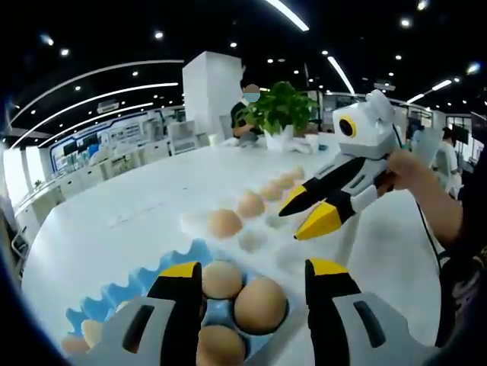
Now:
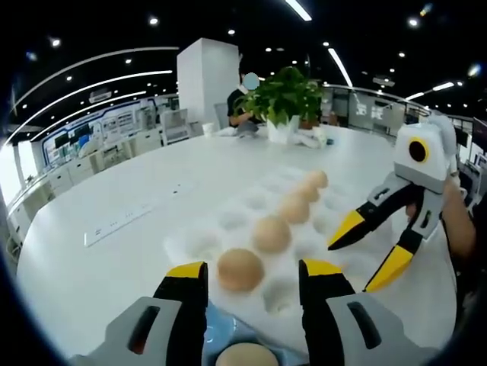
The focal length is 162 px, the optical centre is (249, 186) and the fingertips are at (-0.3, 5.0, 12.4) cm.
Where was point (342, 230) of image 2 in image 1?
[289, 200]
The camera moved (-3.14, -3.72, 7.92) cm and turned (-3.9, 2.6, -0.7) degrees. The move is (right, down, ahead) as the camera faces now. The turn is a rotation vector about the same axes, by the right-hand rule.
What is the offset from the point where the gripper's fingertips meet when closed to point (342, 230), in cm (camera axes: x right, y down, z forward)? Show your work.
In image 1: (289, 200)
Lens distortion: too large to triangulate
Estimated depth ≈ 13.7 cm
Right of the camera ≈ 9.2 cm
Down from the camera ≈ 4.3 cm
From the fingertips = (right, down, depth) - fingertips = (9.2, 4.3, 13.7) - (-0.3, 5.0, 12.4) = (9.5, -0.7, 1.3) cm
Between the fingers? no
